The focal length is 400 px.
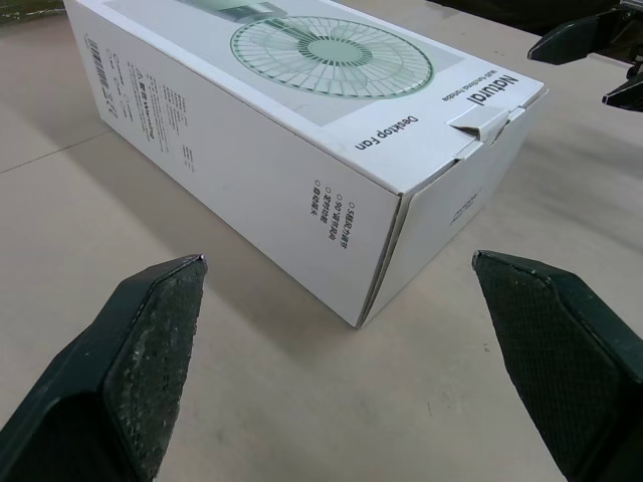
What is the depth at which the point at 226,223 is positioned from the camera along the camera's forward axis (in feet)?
0.726

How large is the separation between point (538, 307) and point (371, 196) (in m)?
0.072

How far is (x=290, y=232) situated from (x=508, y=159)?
135 mm

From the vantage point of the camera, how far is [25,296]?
17.8 centimetres

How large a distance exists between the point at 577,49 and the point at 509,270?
0.876ft

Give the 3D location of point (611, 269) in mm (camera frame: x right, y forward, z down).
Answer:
(177, 240, 19)

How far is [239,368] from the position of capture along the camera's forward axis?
6.73 inches

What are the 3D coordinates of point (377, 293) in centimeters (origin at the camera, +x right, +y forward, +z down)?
(2.3, 16.6, 2.3)

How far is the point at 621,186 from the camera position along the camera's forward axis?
0.302 metres

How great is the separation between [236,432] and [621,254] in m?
0.252

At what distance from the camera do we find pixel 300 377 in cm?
17.2

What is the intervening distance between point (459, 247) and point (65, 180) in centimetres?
23.5

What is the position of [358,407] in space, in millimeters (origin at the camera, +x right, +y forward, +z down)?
(15, 167, 71)

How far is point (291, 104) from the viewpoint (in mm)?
155

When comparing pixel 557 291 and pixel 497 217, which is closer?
pixel 557 291

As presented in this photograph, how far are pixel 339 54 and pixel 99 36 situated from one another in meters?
0.129

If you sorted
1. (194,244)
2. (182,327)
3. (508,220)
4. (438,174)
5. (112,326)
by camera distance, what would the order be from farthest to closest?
(508,220) → (194,244) → (438,174) → (182,327) → (112,326)

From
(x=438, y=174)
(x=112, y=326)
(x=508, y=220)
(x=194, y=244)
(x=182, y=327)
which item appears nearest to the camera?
(x=112, y=326)

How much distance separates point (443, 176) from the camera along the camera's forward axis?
144 millimetres

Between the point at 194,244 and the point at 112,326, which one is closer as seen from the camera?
the point at 112,326

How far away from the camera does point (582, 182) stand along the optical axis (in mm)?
301

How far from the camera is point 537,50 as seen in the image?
0.274 m

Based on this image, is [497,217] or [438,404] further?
[497,217]
